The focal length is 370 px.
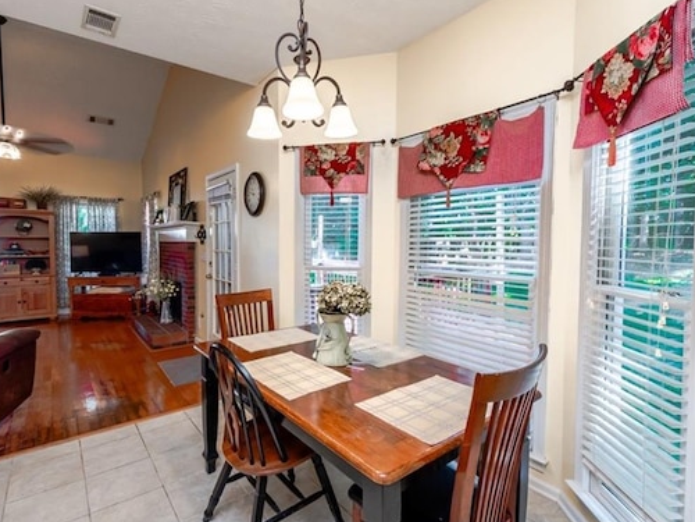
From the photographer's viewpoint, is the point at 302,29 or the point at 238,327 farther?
the point at 238,327

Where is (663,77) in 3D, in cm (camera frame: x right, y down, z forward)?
(100, -58, 121)

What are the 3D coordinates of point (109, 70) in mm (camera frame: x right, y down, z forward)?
(-3363, -2676, 5078)

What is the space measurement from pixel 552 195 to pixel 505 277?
49 centimetres

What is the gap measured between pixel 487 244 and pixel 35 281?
6966 mm

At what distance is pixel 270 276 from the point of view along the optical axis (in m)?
3.10

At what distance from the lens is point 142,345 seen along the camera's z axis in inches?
179

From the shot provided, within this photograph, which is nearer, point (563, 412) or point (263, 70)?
point (563, 412)

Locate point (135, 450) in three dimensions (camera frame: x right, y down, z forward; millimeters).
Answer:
(-1330, 1183, 2232)

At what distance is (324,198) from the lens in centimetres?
294

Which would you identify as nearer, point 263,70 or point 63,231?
point 263,70

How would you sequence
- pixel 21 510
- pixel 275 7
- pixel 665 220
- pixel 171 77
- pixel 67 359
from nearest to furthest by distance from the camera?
pixel 665 220
pixel 21 510
pixel 275 7
pixel 67 359
pixel 171 77

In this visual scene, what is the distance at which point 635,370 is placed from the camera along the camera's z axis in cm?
142

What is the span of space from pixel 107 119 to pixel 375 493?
704 centimetres

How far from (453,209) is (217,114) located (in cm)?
305

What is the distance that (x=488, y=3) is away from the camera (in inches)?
83.3

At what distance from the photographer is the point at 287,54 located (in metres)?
2.77

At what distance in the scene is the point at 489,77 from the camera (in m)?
2.12

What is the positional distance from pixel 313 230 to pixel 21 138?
3.83m

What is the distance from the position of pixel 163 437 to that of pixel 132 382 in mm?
1280

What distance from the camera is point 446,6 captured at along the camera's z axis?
219 cm

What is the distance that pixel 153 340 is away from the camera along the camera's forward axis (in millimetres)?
4445

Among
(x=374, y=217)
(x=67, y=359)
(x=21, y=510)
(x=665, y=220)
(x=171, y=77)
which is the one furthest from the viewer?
(x=171, y=77)
